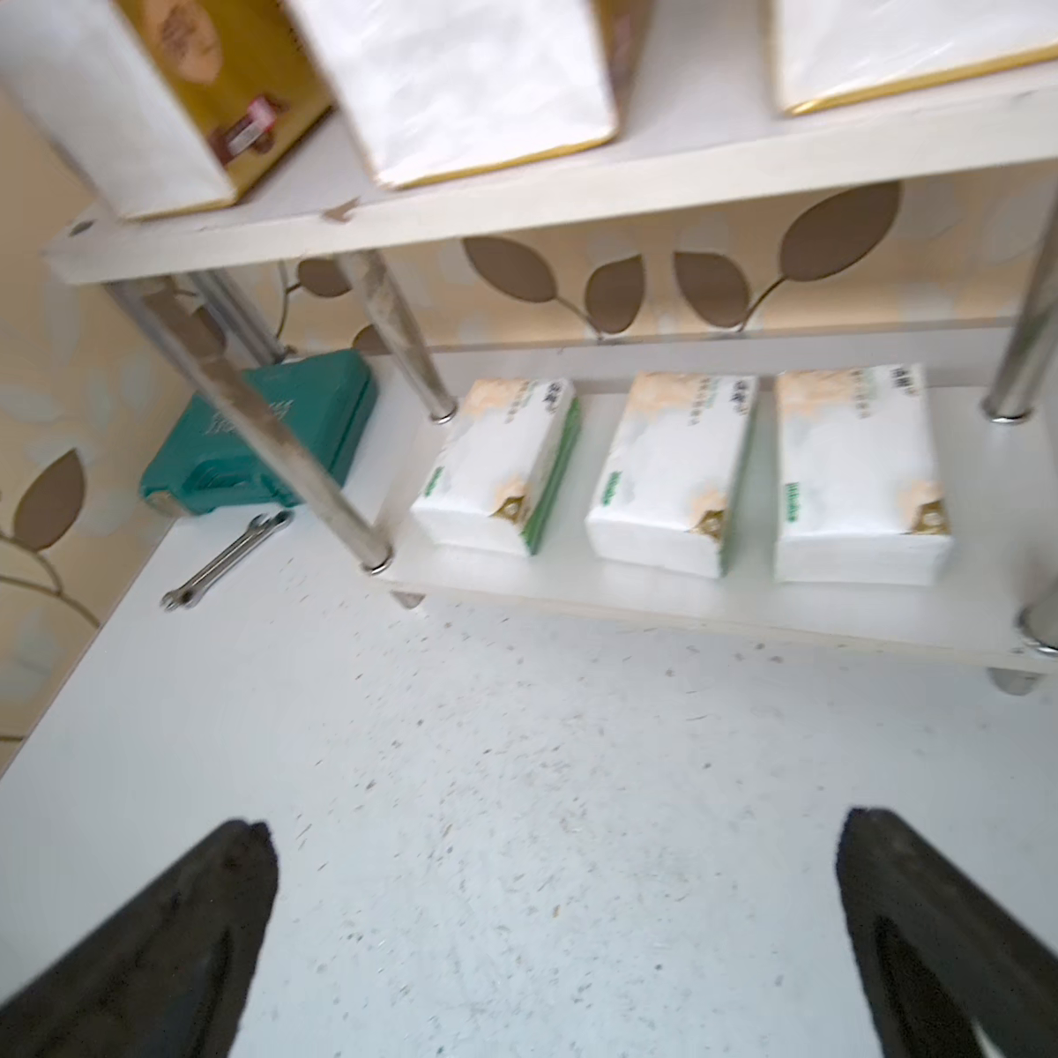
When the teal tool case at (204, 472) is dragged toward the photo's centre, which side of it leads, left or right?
right
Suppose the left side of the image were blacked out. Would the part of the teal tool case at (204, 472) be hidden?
yes
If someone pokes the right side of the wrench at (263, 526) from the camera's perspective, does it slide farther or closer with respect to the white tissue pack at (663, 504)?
farther
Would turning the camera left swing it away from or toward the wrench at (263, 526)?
toward
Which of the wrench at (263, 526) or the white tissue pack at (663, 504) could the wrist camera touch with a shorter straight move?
the white tissue pack
